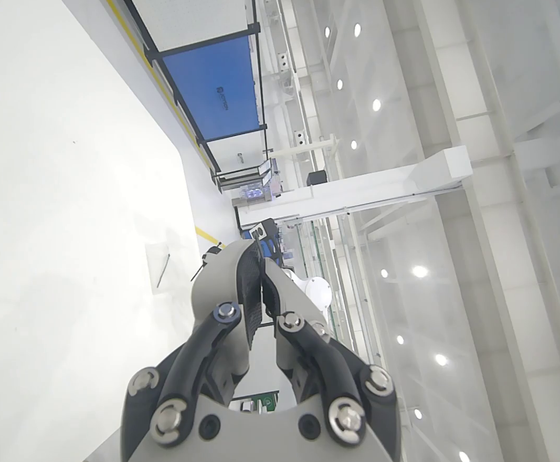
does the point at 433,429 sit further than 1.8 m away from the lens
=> yes
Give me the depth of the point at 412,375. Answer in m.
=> approx. 3.855 m
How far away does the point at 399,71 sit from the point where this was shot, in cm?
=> approx. 327.6 cm
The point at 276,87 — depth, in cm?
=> approx. 434.1 cm
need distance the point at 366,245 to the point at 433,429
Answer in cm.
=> approx. 290.4 cm
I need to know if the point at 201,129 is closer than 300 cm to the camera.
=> yes
